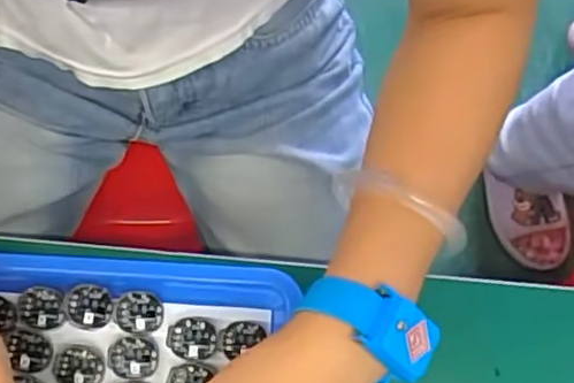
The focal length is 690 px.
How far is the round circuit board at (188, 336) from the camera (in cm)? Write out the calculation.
Opposite edges: (166, 339), (216, 339)
Actual size ≈ 2.9 cm
Size in the image = 216 − 166 = 50 px
Depth = focal length × actual size ÷ size in the image = 690 × 2.9 ÷ 50 = 40.0 cm
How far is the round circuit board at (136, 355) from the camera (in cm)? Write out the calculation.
Opposite edges: (108, 357), (158, 357)
Actual size ≈ 2.9 cm
Size in the image = 158 − 108 = 50 px
Depth = focal length × actual size ÷ size in the image = 690 × 2.9 ÷ 50 = 40.0 cm
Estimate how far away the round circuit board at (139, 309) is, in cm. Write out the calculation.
Opposite edges: (115, 312), (163, 312)
Actual size ≈ 2.9 cm
Size in the image = 163 − 115 = 48 px
Depth = focal length × actual size ÷ size in the image = 690 × 2.9 ÷ 48 = 41.7 cm
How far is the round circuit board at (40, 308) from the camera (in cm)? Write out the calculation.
Opposite edges: (16, 308), (62, 308)
Actual size ≈ 2.7 cm
Size in the image = 62 − 16 = 46 px
Depth = focal length × actual size ÷ size in the image = 690 × 2.7 ÷ 46 = 40.5 cm
